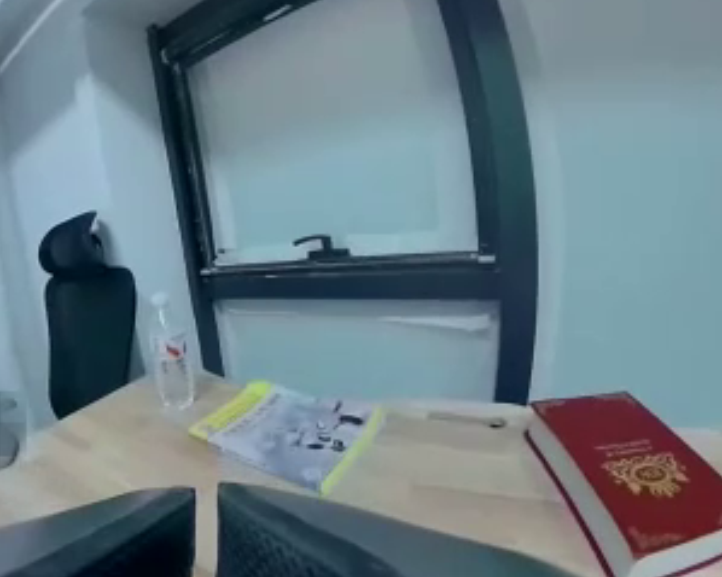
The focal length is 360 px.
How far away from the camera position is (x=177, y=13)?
0.913 m

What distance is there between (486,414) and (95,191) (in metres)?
1.093

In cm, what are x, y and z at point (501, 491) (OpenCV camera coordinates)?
(18.4, 23.6, 43.3)

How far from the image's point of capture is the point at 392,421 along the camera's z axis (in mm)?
598

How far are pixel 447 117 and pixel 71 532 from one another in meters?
0.997

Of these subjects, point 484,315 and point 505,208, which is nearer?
point 505,208

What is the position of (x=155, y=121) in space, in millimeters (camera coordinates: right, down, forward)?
(-611, -557, 978)

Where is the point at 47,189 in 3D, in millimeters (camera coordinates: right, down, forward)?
(-1047, -378, 916)

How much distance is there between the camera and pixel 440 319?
99.4 cm

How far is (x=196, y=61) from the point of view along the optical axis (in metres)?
0.991

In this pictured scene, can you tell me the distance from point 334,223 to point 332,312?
10.11 inches

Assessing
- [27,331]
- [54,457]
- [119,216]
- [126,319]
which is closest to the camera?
[54,457]

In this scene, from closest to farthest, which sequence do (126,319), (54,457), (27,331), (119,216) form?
(54,457) → (126,319) → (119,216) → (27,331)

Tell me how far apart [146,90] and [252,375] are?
3.439ft

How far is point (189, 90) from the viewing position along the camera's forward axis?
1035 mm

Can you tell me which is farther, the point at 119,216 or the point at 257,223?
the point at 257,223

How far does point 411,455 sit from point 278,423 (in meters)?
0.208

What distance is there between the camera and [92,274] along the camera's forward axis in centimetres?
82.0

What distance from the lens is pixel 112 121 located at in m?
0.828

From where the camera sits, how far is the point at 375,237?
101.7cm

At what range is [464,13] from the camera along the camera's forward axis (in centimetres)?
73.5

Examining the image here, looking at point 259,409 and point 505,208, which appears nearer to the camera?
point 259,409

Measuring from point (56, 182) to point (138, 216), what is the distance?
0.372 m
